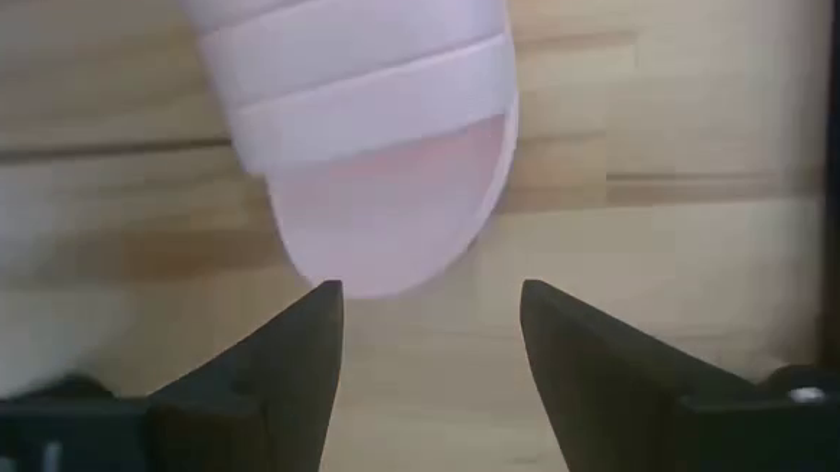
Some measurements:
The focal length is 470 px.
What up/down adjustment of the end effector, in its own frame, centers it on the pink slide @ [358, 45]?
0.054 m up.
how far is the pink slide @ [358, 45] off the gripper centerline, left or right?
0.021 m left.
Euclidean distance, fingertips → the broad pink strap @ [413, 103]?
0.063 m.
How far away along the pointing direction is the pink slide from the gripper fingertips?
0.049 m.
